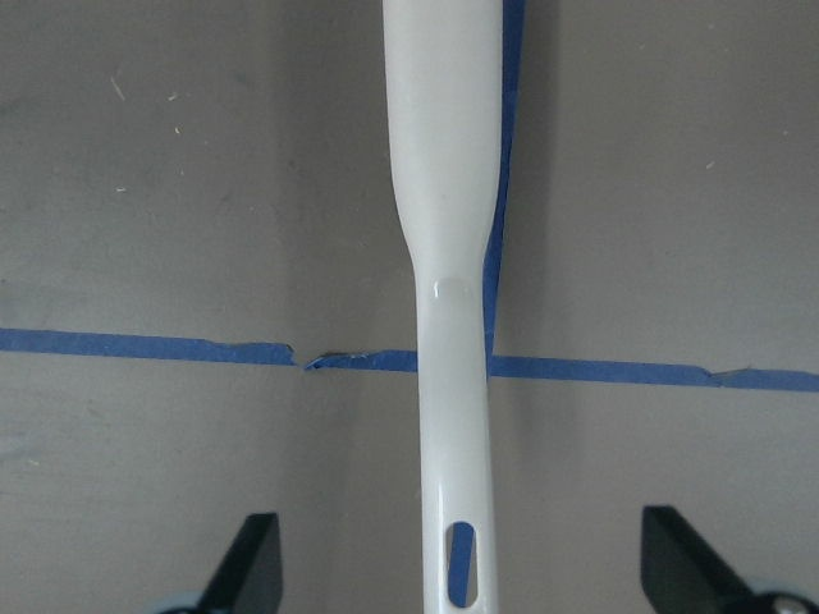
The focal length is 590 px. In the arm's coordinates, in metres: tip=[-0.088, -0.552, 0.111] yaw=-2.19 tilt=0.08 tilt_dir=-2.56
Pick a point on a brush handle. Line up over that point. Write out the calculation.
Brush handle: pixel (442, 44)
Going straight down, the gripper lands at: (443, 477)
Gap right in the image ≈ 0.004 m
Gap up in the image ≈ 0.138 m
Image right, in the arm's axes = (cos(yaw), sin(yaw)) = (cos(-2.19), sin(-2.19)) = (-0.580, -0.814)
Image up, in the arm's axes = (-sin(yaw), cos(yaw)) = (0.814, -0.580)
Move = gap right · image right + gap up · image up = 0.004 · (-0.580, -0.814) + 0.138 · (0.814, -0.580) = (0.110, -0.083) m
Target = tip + move = (-0.088, -0.552) + (0.110, -0.083) = (0.022, -0.635) m
Length of the move = √(0.110² + (-0.083)²) = 0.138 m
Already lined up (within 0.02 m)? 0.138 ≥ 0.02, so no
